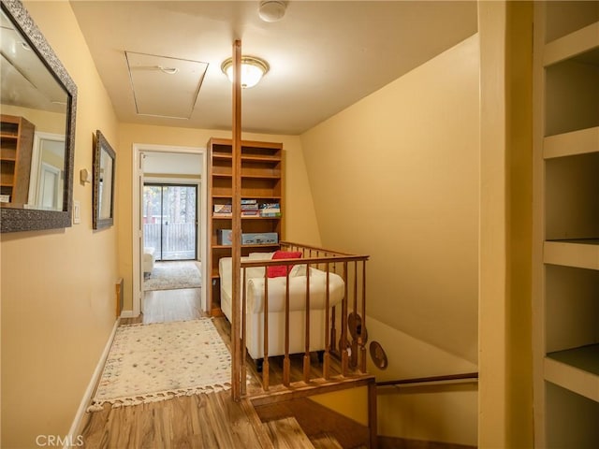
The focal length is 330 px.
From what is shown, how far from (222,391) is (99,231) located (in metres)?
1.60

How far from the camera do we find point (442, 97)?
2244 millimetres

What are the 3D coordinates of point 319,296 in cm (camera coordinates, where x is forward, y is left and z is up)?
(273, -17, -59)

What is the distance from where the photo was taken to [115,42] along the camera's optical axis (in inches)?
85.3

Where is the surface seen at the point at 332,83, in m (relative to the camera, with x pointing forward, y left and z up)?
(2.79, -0.28, 1.19)

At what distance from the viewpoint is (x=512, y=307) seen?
0.77 metres

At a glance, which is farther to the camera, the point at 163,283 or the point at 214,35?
the point at 163,283

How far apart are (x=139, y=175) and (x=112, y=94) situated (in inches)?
51.8

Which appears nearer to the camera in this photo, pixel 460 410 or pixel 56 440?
pixel 56 440

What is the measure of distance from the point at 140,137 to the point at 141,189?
2.11ft

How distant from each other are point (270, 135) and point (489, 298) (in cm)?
418

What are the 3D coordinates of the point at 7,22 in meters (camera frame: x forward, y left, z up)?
(0.97, 0.86, 0.59)

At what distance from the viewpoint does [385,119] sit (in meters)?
2.85

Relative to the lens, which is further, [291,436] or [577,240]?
[291,436]

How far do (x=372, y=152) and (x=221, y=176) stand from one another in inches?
82.5

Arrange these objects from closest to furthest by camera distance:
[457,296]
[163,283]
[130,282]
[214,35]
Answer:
[214,35]
[457,296]
[130,282]
[163,283]

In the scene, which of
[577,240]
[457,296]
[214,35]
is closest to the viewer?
[577,240]

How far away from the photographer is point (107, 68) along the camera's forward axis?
253 centimetres

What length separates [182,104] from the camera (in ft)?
11.1

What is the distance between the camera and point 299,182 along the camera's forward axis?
477 cm

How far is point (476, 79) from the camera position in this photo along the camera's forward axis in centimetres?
199

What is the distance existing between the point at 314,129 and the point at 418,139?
1.85 m

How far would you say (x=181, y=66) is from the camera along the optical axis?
8.25 feet
